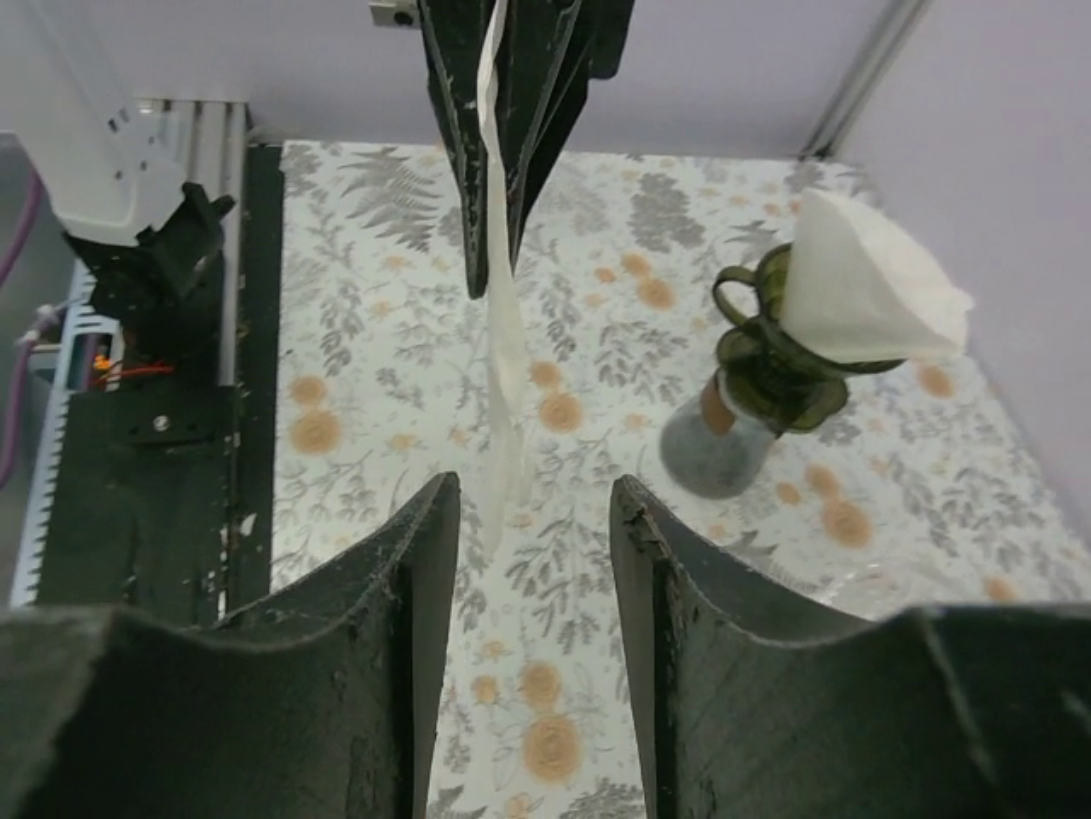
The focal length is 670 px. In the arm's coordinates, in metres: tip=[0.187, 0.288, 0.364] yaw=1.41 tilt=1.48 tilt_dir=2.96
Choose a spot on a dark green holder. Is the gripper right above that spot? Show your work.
Dark green holder: pixel (781, 383)
Spot straight below the gripper: (424, 731)
Offset right in the picture ≈ 0.212 m
Offset up in the picture ≈ 0.198 m
Picture right, in the arm's axes = (cos(yaw), sin(yaw)) = (cos(1.41), sin(1.41)) = (0.160, 0.987)
Picture up, in the arm's axes = (-sin(yaw), cos(yaw)) = (-0.987, 0.160)
Move = offset right × picture right + offset up × picture up = 0.212 × (0.160, 0.987) + 0.198 × (-0.987, 0.160) = (-0.162, 0.241) m
Goal = tip + move = (0.187, 0.288) + (-0.162, 0.241) = (0.025, 0.529) m
Length of the move = √((-0.162)² + 0.241²) = 0.290 m
Lined up (within 0.02 m)? 0.290 ≥ 0.02, so no
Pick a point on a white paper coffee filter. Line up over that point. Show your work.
White paper coffee filter: pixel (870, 297)
Spot straight below the gripper: (424, 731)
Offset right in the picture ≈ 0.213 m
Offset up in the picture ≈ 0.188 m
Picture right, in the arm's axes = (cos(yaw), sin(yaw)) = (cos(1.41), sin(1.41)) = (0.160, 0.987)
Picture up, in the arm's axes = (-sin(yaw), cos(yaw)) = (-0.987, 0.160)
Move = offset right × picture right + offset up × picture up = 0.213 × (0.160, 0.987) + 0.188 × (-0.987, 0.160) = (-0.151, 0.240) m
Goal = tip + move = (0.187, 0.288) + (-0.151, 0.240) = (0.036, 0.528) m
Length of the move = √((-0.151)² + 0.240²) = 0.284 m
Lined up already (within 0.02 m)? 0.284 ≥ 0.02, so no
